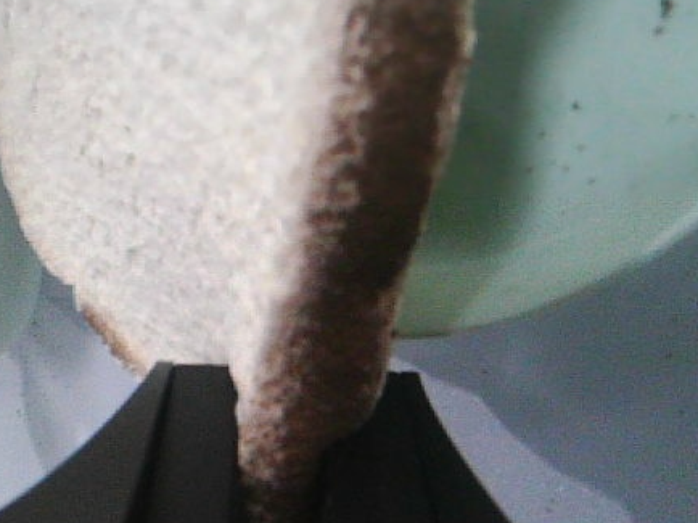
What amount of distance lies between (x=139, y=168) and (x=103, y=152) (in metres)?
0.01

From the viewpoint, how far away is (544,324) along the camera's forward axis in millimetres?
134

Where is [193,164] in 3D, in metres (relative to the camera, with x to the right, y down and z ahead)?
(-0.022, -0.014, 0.111)

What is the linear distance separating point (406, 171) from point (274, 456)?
0.04 meters

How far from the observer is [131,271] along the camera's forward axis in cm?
14.1

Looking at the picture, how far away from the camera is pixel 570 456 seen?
0.442 feet

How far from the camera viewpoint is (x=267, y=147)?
0.09 m

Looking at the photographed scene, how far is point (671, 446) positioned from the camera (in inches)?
4.83

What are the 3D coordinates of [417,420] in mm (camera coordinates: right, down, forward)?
(8, 20, 99)

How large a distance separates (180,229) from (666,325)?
0.07m

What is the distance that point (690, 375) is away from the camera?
0.390 ft

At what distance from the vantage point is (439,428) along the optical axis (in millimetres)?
98

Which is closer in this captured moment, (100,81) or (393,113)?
(393,113)

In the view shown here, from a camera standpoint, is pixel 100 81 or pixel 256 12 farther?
pixel 100 81

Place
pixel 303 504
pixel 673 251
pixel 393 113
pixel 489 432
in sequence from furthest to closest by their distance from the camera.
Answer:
pixel 489 432, pixel 673 251, pixel 303 504, pixel 393 113

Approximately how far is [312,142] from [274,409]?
0.03 metres

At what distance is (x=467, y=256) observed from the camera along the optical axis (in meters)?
0.14

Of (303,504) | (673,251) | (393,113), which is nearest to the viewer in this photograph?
(393,113)

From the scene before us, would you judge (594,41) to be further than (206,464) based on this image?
Yes

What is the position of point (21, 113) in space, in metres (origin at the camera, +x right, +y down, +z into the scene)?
(-0.068, -0.031, 0.161)

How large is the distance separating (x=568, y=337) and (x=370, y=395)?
0.05m

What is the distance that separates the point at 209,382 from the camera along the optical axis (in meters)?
0.11

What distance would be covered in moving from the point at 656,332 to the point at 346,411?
0.06 metres
